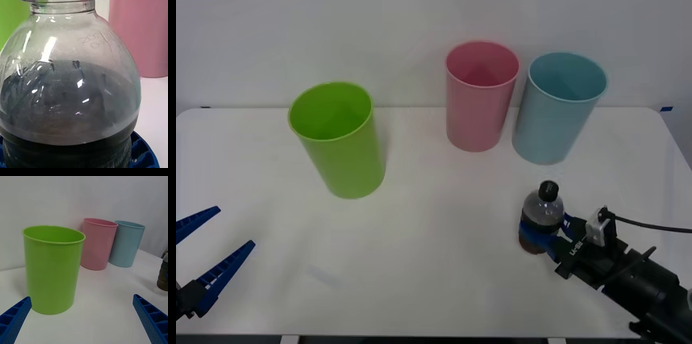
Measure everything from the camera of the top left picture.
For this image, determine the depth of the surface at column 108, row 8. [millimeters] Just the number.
551
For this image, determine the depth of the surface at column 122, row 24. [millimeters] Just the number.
340
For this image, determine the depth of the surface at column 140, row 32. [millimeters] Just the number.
329
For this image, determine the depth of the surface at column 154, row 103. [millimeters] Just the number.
320
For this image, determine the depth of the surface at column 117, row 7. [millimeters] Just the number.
334
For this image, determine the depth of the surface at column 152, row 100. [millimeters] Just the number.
326
